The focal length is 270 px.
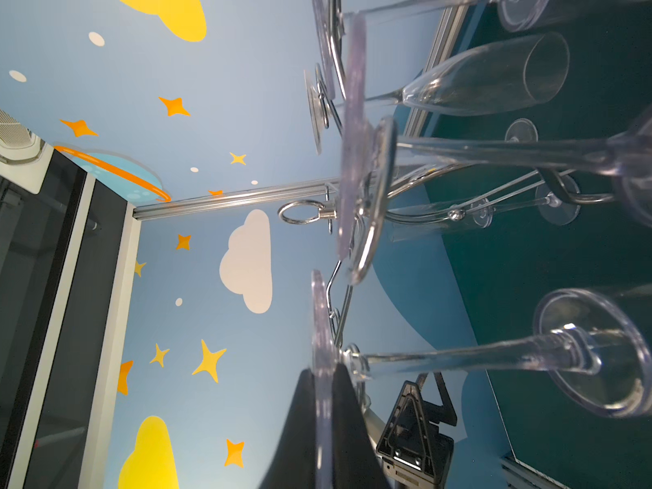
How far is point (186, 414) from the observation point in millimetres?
720

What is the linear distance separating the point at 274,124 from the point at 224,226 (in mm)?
384

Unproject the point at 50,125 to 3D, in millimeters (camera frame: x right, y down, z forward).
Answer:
(-589, -238, 548)

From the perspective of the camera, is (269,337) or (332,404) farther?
(269,337)

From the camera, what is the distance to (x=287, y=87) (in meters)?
0.56

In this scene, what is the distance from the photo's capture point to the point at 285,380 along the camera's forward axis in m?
0.74

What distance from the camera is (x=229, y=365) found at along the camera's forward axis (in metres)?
0.76

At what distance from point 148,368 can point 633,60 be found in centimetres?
105.6

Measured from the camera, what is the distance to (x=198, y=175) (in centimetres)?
78.1

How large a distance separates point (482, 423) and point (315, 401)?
0.81 m

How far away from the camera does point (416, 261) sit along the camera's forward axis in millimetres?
837

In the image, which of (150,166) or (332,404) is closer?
(332,404)

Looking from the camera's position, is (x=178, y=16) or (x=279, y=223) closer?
(x=178, y=16)

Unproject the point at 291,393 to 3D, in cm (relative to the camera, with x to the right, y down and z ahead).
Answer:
(-9.1, 35.6, 73.2)

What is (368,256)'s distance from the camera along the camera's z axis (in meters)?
0.10

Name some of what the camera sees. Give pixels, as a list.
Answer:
- wine glass (452,360)

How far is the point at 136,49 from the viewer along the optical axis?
1.452 feet

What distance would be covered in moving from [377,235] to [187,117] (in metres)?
0.65
